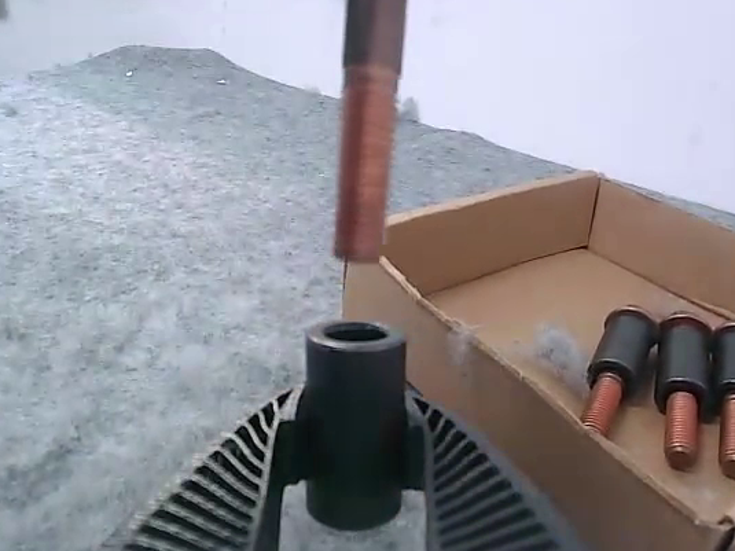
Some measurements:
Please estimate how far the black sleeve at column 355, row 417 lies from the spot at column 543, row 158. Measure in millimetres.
373 millimetres

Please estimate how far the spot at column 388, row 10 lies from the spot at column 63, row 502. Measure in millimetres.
154 millimetres

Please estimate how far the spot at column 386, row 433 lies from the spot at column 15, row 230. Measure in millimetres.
262 millimetres

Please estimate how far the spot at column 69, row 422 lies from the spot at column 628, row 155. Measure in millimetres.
359 millimetres

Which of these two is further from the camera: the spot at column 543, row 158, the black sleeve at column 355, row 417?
the spot at column 543, row 158

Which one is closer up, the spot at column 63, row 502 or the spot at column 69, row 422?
the spot at column 63, row 502

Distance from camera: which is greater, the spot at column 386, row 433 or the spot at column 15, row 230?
the spot at column 15, row 230

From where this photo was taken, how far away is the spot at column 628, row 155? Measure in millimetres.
405 millimetres

